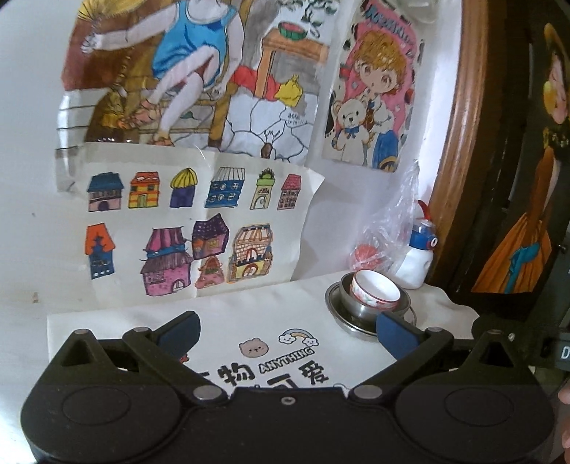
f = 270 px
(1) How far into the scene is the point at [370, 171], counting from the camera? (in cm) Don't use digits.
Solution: fifty-five centimetres
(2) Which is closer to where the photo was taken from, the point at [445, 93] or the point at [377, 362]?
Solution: the point at [377, 362]
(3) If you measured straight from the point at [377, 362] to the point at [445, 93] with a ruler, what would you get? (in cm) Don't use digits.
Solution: sixty-four centimetres
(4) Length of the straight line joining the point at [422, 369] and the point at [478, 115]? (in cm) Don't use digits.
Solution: sixty-eight centimetres
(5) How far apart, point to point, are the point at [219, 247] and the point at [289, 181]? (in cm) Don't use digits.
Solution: sixteen centimetres
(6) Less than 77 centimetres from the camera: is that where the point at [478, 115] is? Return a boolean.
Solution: true
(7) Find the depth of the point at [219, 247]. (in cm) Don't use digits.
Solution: forty-two centimetres
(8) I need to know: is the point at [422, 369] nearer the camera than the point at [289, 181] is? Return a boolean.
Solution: true
